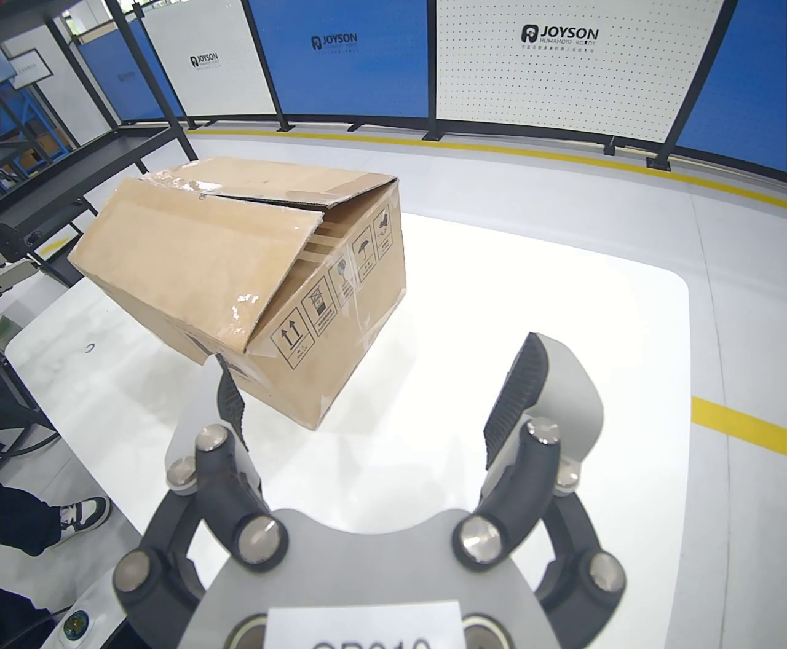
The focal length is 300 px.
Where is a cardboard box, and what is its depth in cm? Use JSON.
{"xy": [277, 267], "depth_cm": 22.4}
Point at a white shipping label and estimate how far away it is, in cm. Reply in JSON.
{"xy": [433, 625], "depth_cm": 4.6}
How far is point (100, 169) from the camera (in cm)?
65.9
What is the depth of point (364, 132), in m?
2.481
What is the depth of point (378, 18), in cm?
184.2
